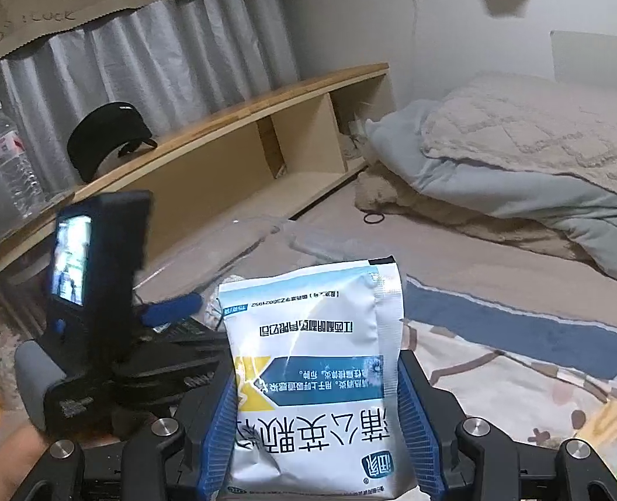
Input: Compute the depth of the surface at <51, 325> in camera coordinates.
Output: Somewhere near 15.7cm.
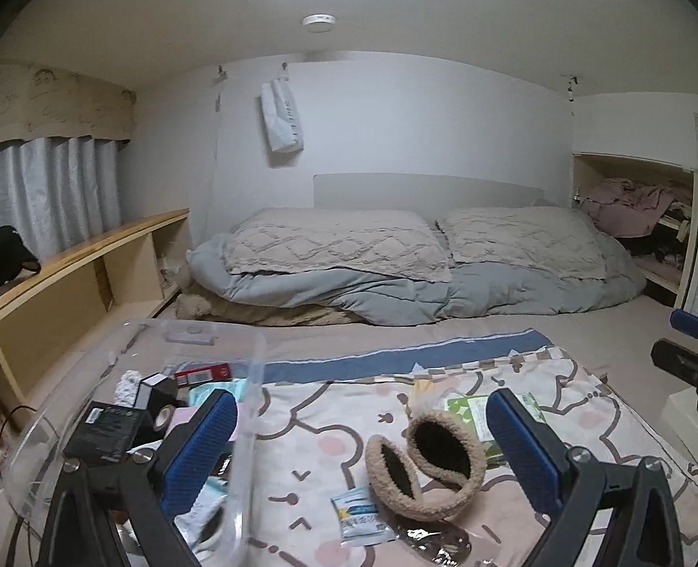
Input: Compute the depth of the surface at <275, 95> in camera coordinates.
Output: Somewhere near 95.9cm.
